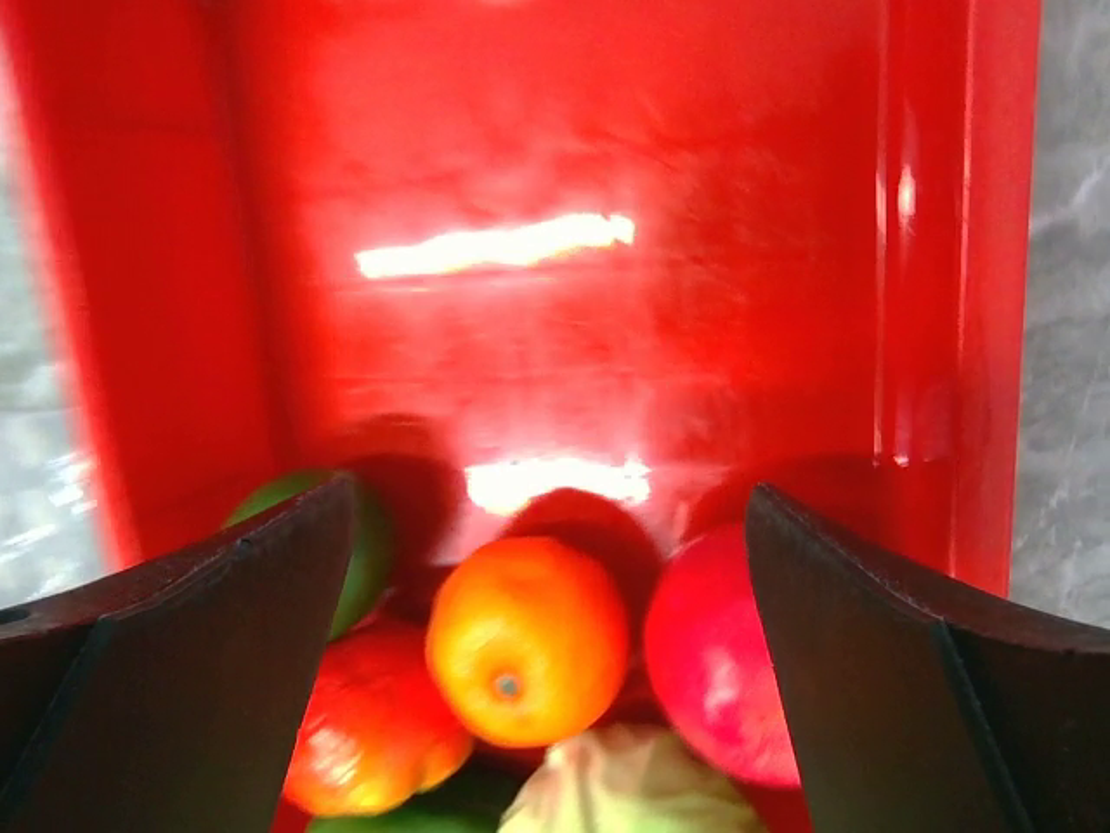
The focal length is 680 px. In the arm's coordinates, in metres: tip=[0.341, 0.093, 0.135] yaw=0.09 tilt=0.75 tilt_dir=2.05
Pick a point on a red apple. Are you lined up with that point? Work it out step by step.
Red apple: pixel (711, 672)
Going straight down, the gripper lands at: (658, 407)
Gap right in the image: about 0.031 m
Gap up in the image: about -0.064 m
Image right, in the arm's axes = (cos(yaw), sin(yaw)) = (cos(0.09), sin(0.09)) = (0.996, 0.090)
Image up, in the arm's axes = (-sin(yaw), cos(yaw)) = (-0.090, 0.996)
Move = gap right * image right + gap up * image up = 0.031 * (0.996, 0.090) + (-0.064) * (-0.090, 0.996) = (0.037, -0.061) m
Target = tip + move = (0.341, 0.093) + (0.037, -0.061) = (0.378, 0.032) m
Distance to move = sqrt(0.037^2 + (-0.061)^2) = 0.071 m
Lined up (within 0.02 m)? 0.071 >= 0.02, so no
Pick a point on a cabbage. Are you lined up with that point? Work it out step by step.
Cabbage: pixel (614, 780)
Going straight down, the gripper lands at: (658, 407)
Gap right in the image: about -0.002 m
Gap up in the image: about -0.121 m
Image right, in the arm's axes = (cos(yaw), sin(yaw)) = (cos(0.09), sin(0.09)) = (0.996, 0.090)
Image up, in the arm's axes = (-sin(yaw), cos(yaw)) = (-0.090, 0.996)
Move = gap right * image right + gap up * image up = -0.002 * (0.996, 0.090) + (-0.121) * (-0.090, 0.996) = (0.009, -0.121) m
Target = tip + move = (0.341, 0.093) + (0.009, -0.121) = (0.350, -0.028) m
Distance to move = sqrt(0.009^2 + (-0.121)^2) = 0.121 m
Lined up (within 0.02 m)? 0.121 >= 0.02, so no
